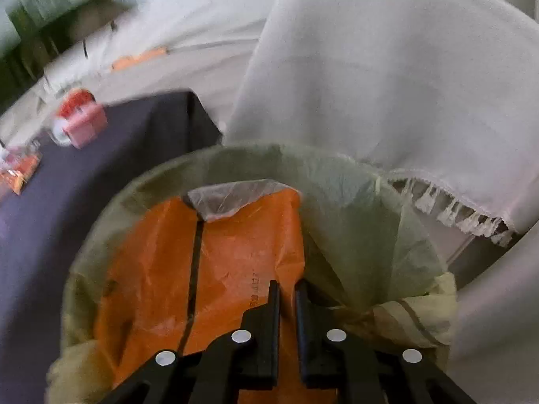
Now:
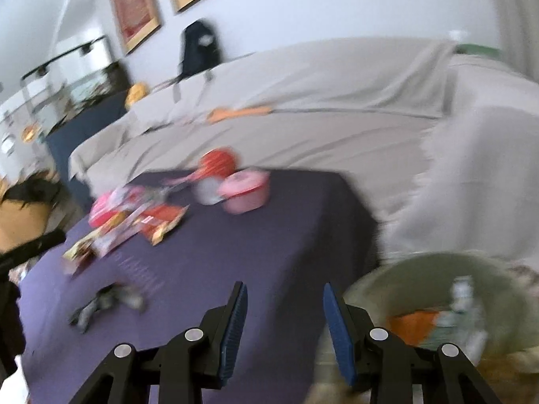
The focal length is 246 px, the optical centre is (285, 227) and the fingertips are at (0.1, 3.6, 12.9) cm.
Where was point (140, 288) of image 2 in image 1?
out of view
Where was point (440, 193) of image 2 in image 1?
[260, 76]
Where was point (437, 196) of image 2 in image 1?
[257, 80]
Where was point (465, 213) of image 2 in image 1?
[296, 97]
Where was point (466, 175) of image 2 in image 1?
[290, 47]
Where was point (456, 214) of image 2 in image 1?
[283, 102]
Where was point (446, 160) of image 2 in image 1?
[266, 30]
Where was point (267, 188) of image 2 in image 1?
[101, 120]
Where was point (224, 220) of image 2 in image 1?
[67, 157]
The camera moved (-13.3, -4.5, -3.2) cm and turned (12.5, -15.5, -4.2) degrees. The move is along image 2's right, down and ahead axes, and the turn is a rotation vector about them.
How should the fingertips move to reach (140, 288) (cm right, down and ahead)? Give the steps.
Match in image 1: out of view, so can't triangulate
Depth by eye ≈ 25.2 cm
Right of the camera ≈ -17.4 cm
Down from the camera ≈ 7.4 cm
Offset = (right, down, depth) - fingertips = (-17.4, 7.4, 25.2) - (0.1, 3.6, 12.9) = (-17.5, 3.8, 12.3) cm
Between the fingers? no
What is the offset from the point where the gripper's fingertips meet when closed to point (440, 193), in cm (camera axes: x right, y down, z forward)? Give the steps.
Match in image 1: (260, 76)
Lens distortion: too large to triangulate
Depth by eye ≈ 22.8 cm
Right of the camera ≈ 17.1 cm
Down from the camera ≈ -3.7 cm
Offset = (right, down, depth) - fingertips = (17.1, -3.7, 22.8) - (0.1, 3.6, 12.9) = (17.0, -7.3, 9.9) cm
Between the fingers? no
